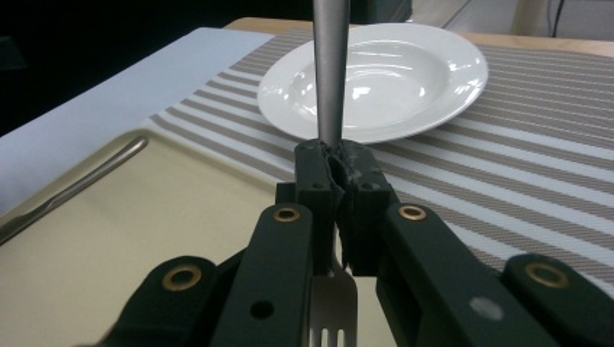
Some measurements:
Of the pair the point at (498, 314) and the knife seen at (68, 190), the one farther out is the knife seen at (68, 190).
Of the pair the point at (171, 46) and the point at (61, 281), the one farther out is the point at (171, 46).
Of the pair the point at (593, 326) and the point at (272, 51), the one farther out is the point at (272, 51).
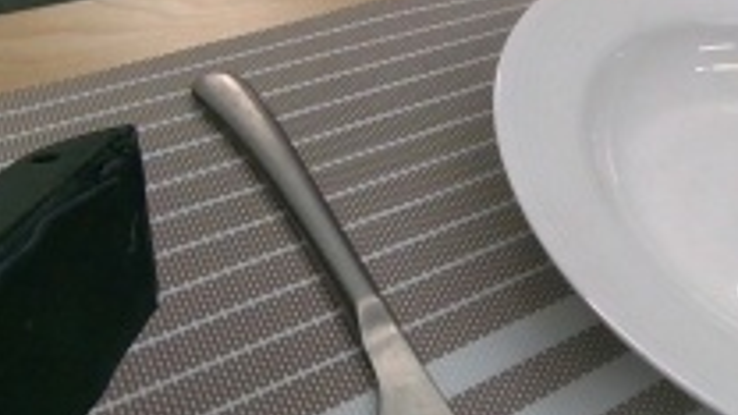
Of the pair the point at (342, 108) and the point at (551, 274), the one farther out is the point at (342, 108).
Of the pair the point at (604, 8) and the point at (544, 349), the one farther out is the point at (604, 8).
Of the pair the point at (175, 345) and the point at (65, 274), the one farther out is the point at (175, 345).
